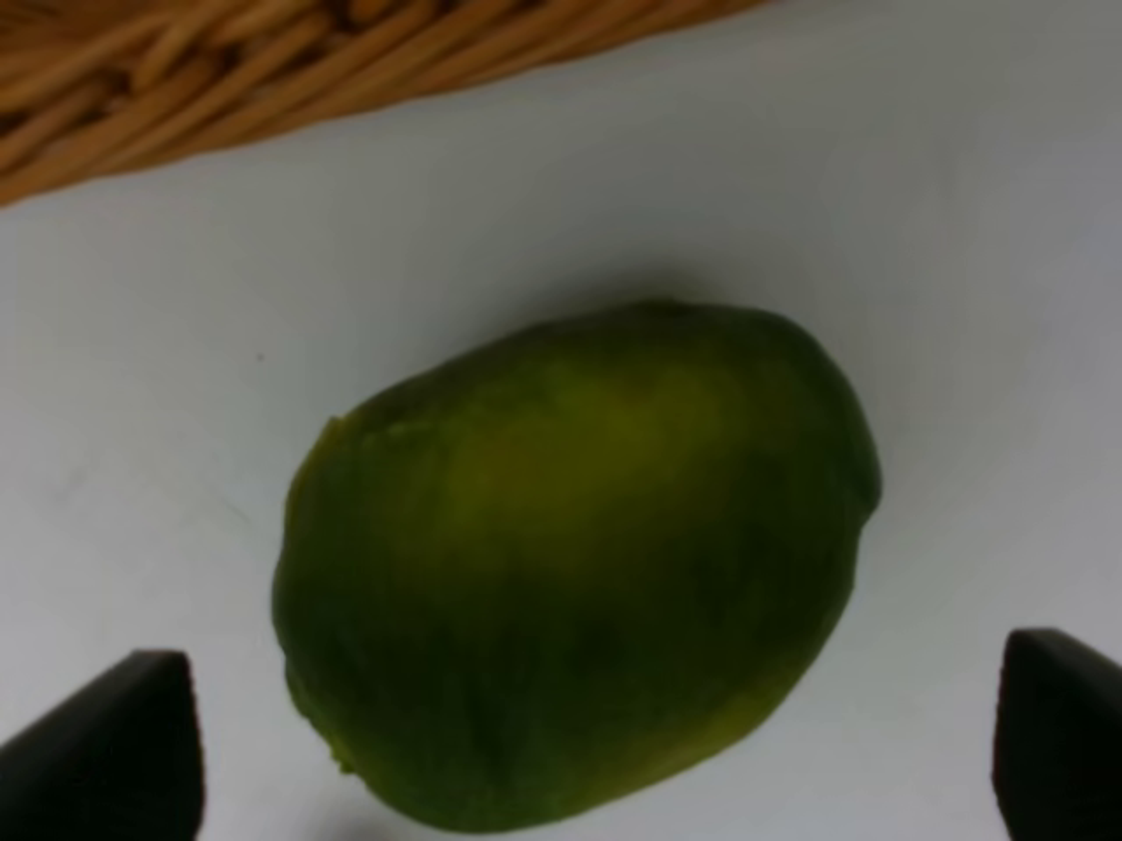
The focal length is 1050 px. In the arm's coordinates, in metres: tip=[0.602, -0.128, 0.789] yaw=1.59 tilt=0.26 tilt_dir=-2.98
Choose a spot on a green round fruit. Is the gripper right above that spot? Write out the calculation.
Green round fruit: at (570, 552)
Where the gripper would land: (600, 694)
Error right in the image ≈ -0.004 m
Error up in the image ≈ 0.015 m
Image right, in the arm's axes = (cos(yaw), sin(yaw)) = (cos(1.59), sin(1.59)) = (-0.019, 1.000)
Image up, in the arm's axes = (-sin(yaw), cos(yaw)) = (-1.000, -0.019)
Move = error right × image right + error up × image up = -0.004 × (-0.019, 1.000) + 0.015 × (-1.000, -0.019) = (-0.015, -0.004) m
Target = tip + move = (0.602, -0.128) + (-0.015, -0.004) = (0.587, -0.132) m
Distance to move = √((-0.015)² + (-0.004)²) = 0.016 m
Lined up (within 0.02 m)? 0.016 < 0.02, so yes
